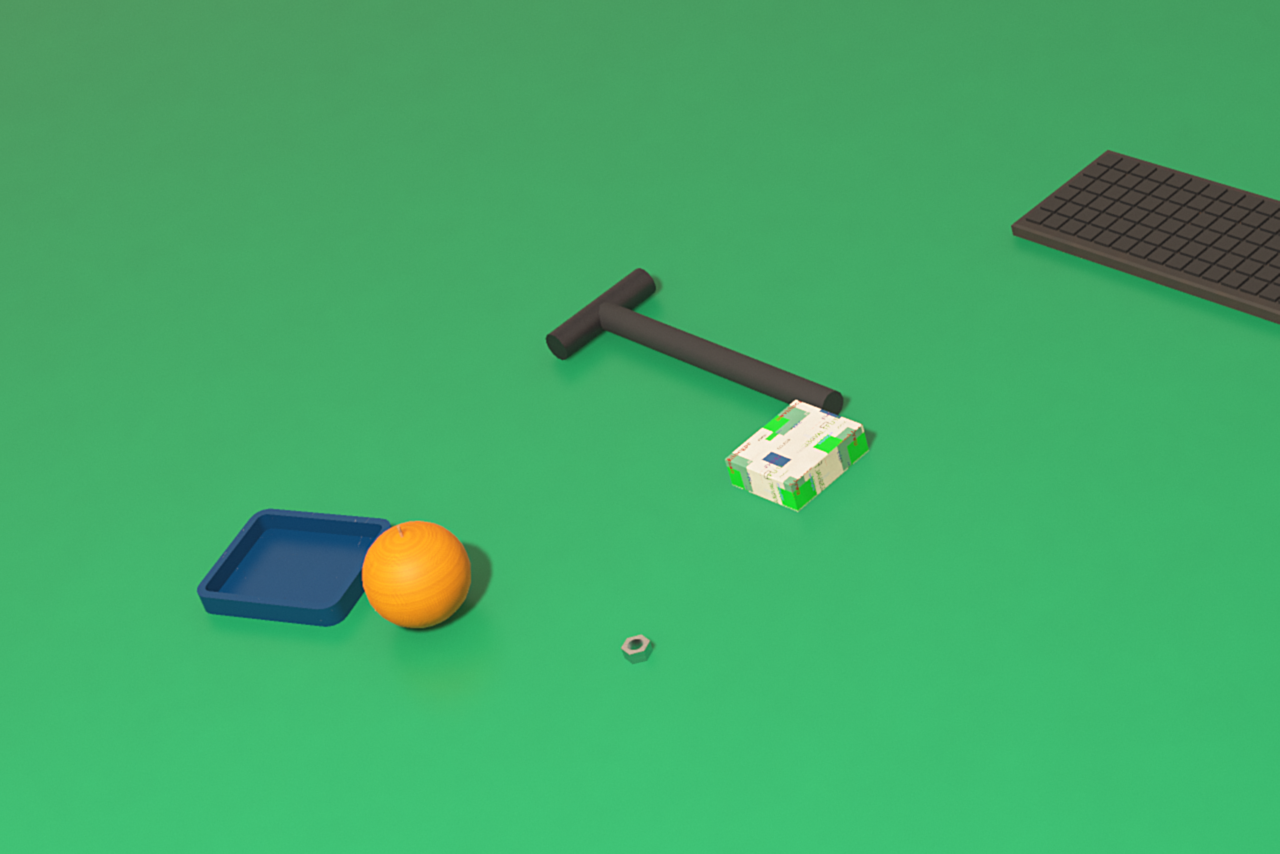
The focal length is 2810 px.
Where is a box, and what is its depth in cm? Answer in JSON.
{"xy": [797, 455], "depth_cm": 219.7}
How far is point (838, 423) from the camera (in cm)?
221.7
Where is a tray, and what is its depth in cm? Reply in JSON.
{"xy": [292, 568], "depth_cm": 228.7}
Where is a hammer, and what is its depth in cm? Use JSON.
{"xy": [681, 345], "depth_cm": 236.9}
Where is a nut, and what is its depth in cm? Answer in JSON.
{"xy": [637, 649], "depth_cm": 208.4}
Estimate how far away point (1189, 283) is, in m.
2.275
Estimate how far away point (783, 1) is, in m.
2.865
